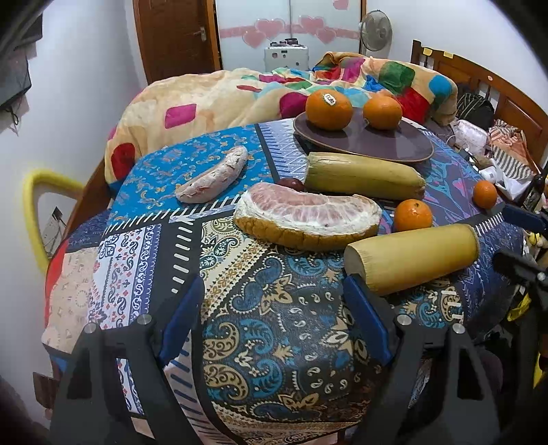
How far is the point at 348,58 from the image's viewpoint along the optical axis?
0.755 m

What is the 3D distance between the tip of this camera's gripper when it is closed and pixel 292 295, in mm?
17

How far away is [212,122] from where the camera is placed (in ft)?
1.512

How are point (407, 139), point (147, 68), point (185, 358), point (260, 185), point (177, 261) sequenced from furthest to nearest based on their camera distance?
point (147, 68) > point (407, 139) > point (260, 185) > point (177, 261) > point (185, 358)

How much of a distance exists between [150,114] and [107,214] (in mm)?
325

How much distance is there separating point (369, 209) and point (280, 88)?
45.9 cm

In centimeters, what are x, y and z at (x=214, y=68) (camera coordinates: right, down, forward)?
(-56.9, -143.4, 154.2)

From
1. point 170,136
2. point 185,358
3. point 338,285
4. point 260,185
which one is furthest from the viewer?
point 170,136

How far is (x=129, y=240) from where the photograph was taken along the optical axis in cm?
16.5

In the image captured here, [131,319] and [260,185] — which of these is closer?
[131,319]

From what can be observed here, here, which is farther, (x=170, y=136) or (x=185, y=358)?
(x=170, y=136)

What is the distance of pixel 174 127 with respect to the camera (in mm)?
464

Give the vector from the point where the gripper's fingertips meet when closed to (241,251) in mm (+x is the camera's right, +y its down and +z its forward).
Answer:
(-24, -12, 22)

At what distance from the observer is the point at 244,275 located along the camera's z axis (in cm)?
13.8

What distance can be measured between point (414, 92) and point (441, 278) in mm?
705

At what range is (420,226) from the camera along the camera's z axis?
5.06 inches

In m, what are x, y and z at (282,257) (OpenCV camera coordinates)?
(0.006, 0.026, 0.146)

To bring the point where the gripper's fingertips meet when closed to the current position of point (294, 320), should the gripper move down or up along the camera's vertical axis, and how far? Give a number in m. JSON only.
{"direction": "down", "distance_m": 0.023}

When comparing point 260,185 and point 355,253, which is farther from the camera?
point 260,185

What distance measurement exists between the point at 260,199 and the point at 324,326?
10.3cm

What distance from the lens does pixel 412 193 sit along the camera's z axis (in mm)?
156

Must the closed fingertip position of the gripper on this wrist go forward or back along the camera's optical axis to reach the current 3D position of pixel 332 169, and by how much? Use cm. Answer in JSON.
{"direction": "forward", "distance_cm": 3.7}

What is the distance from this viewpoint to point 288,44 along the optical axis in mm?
1324

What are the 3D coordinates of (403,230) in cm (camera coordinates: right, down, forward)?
(9.7, 0.7, 13.7)

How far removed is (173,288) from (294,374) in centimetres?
9.8

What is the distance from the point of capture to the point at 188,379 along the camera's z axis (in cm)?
8.7

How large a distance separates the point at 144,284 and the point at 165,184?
5.12 inches
